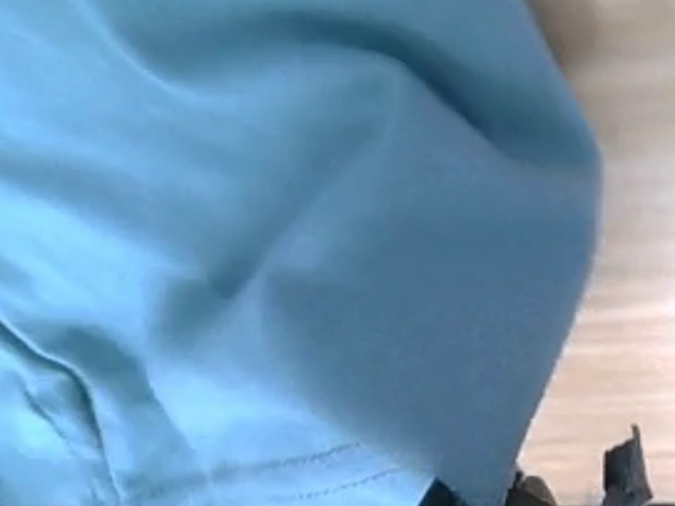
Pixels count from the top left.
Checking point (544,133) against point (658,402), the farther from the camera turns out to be point (658,402).
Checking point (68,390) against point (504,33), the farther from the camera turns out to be point (68,390).
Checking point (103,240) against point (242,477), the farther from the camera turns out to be point (242,477).
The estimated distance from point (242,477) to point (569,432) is 8 centimetres.
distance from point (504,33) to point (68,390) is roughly 13 centimetres
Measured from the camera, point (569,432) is 21 centimetres away.
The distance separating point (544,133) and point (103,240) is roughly 9 centimetres.
